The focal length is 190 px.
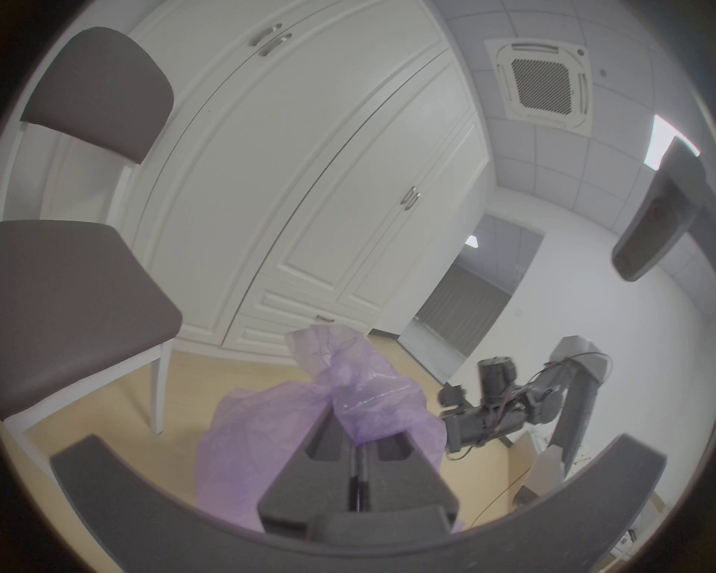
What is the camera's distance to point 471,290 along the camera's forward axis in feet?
20.13

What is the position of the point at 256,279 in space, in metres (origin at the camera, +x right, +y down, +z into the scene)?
(-0.356, -0.029, 0.629)

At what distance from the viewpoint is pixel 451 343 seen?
5.71m

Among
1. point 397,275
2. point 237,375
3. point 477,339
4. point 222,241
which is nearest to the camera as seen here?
point 222,241

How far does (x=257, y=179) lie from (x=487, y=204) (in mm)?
3076

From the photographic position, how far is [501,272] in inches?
186.03

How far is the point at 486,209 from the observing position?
243.0 centimetres

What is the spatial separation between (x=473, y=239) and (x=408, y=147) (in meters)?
4.62

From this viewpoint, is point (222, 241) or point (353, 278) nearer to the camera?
point (222, 241)

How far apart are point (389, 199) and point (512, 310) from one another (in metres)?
2.12

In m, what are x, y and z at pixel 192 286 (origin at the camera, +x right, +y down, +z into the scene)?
(-0.533, -0.003, 0.505)

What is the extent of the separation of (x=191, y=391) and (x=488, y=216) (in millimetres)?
4484

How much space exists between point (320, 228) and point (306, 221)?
0.06m

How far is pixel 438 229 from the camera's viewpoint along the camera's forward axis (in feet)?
3.55

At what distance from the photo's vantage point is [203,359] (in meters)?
0.64

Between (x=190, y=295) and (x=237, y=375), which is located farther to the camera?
(x=237, y=375)

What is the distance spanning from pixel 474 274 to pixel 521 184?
4730 millimetres

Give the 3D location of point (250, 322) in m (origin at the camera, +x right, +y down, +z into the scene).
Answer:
(-0.424, 0.140, 0.700)

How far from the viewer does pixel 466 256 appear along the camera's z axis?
5652 millimetres

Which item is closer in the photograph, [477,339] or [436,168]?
[436,168]

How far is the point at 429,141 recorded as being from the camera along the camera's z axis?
713 mm

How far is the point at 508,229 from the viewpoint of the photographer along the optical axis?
3044 mm

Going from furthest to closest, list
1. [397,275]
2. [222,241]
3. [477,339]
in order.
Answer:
[477,339] > [397,275] > [222,241]
